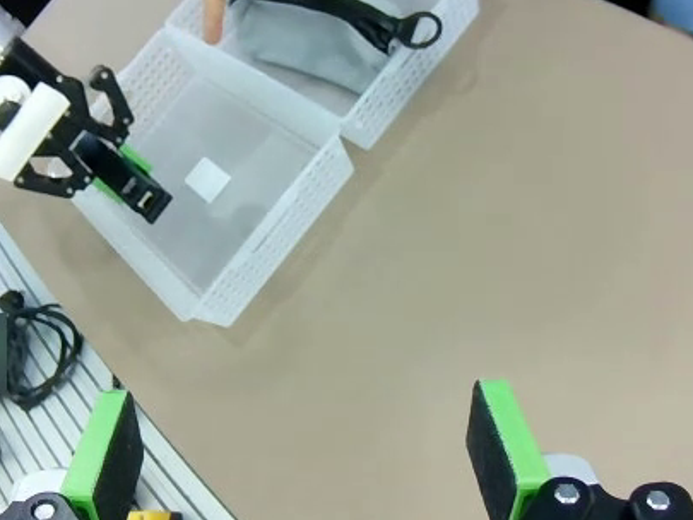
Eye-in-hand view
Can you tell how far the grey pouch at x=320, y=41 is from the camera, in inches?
23.1 in
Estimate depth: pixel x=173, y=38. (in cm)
64.5 cm
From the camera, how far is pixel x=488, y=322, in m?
0.495 m
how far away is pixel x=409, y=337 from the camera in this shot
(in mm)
513 mm
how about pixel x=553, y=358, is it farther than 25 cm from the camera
Yep
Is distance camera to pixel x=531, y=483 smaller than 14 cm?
Yep
